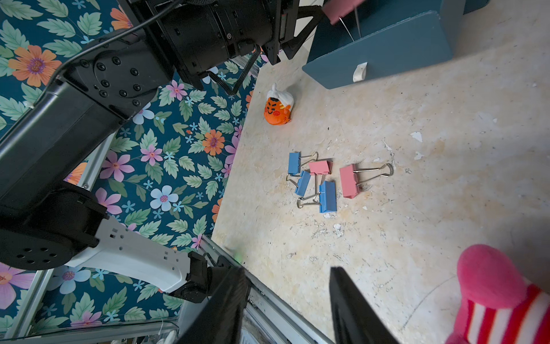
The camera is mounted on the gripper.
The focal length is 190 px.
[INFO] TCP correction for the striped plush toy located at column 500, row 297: 15.4 centimeters right, 5.2 centimeters down
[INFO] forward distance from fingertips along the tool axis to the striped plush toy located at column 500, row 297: 2.2 centimeters
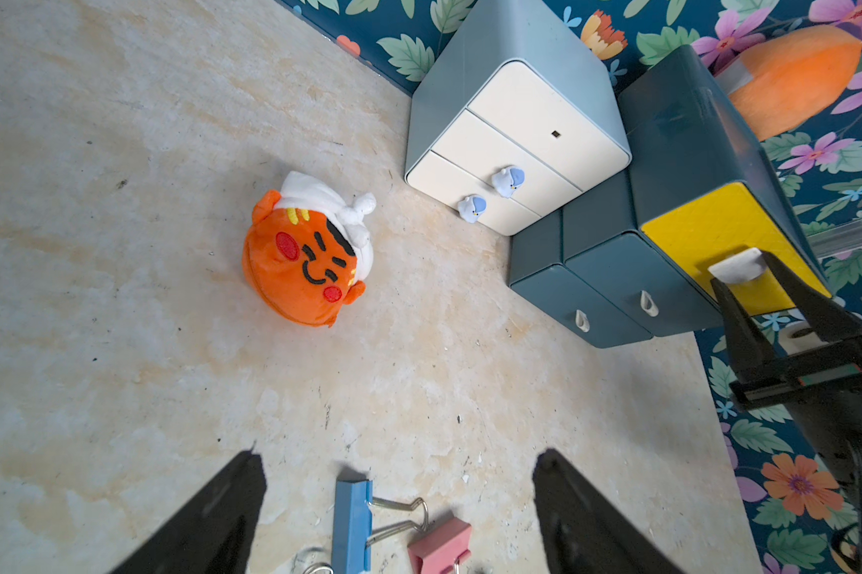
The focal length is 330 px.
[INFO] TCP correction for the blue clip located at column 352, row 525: 3.6 centimeters left, 15.7 centimeters down
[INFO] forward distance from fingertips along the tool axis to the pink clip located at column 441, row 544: 7.9 centimeters
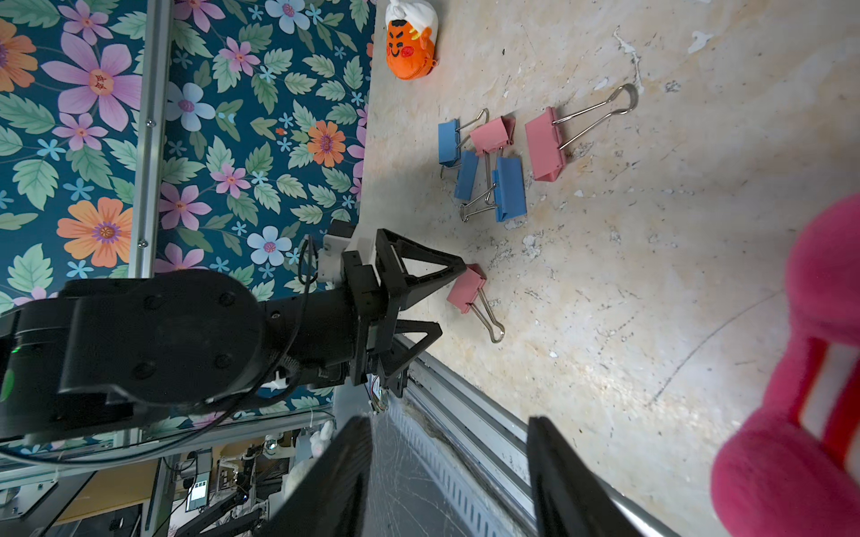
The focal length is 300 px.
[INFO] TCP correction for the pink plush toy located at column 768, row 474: 10.2 centimeters right, 1.1 centimeters down
